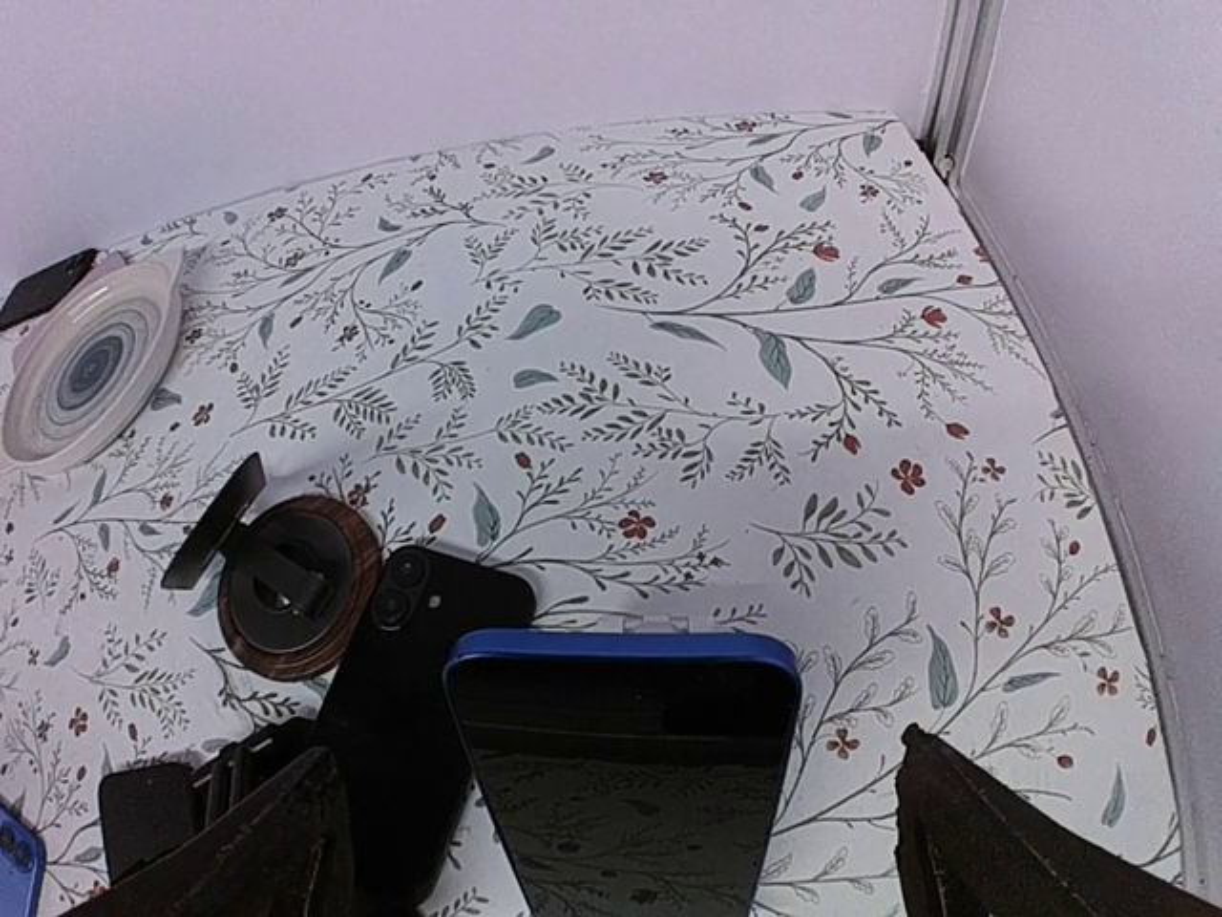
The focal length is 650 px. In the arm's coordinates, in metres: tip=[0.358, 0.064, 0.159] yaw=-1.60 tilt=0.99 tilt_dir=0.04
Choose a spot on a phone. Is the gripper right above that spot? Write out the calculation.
Phone: pixel (631, 753)
Going straight down, the gripper lands at: (642, 793)
Error right in the picture ≈ -0.001 m
Error up in the picture ≈ 0.009 m
Picture right, in the arm's axes = (cos(yaw), sin(yaw)) = (cos(-1.60), sin(-1.60)) = (-0.029, -1.000)
Picture up, in the arm's axes = (-sin(yaw), cos(yaw)) = (1.000, -0.029)
Move = error right · picture right + error up · picture up = -0.001 · (-0.029, -1.000) + 0.009 · (1.000, -0.029) = (0.009, 0.001) m
Goal = tip + move = (0.358, 0.064) + (0.009, 0.001) = (0.367, 0.065) m
Distance to move = √(0.009² + 0.001²) = 0.009 m
Lined up (within 0.02 m)? 0.009 < 0.02, so yes
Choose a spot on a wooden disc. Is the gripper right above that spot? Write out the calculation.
Wooden disc: pixel (298, 663)
Going straight down, the gripper lands at: (642, 793)
Error right in the picture ≈ -0.157 m
Error up in the picture ≈ 0.052 m
Picture right, in the arm's axes = (cos(yaw), sin(yaw)) = (cos(-1.60), sin(-1.60)) = (-0.029, -1.000)
Picture up, in the arm's axes = (-sin(yaw), cos(yaw)) = (1.000, -0.029)
Move = error right · picture right + error up · picture up = -0.157 · (-0.029, -1.000) + 0.052 · (1.000, -0.029) = (0.057, 0.155) m
Goal = tip + move = (0.358, 0.064) + (0.057, 0.155) = (0.415, 0.219) m
Distance to move = √(0.057² + 0.155²) = 0.165 m
Lined up (within 0.02 m)? 0.165 ≥ 0.02, so no
